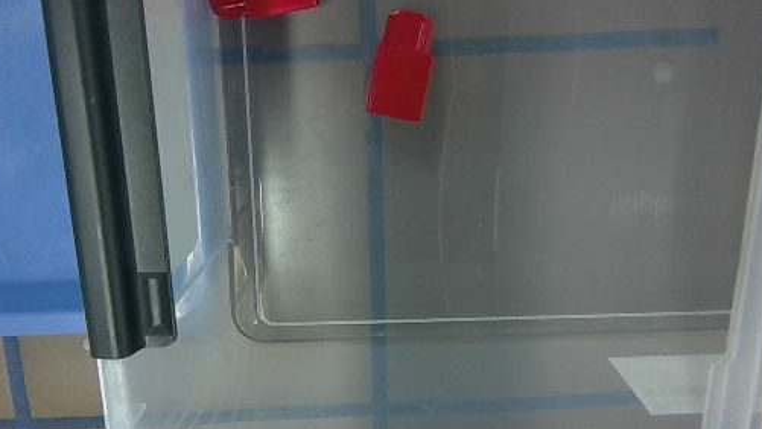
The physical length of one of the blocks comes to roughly 58 mm.
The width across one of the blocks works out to 32 mm.
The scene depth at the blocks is 374 mm.
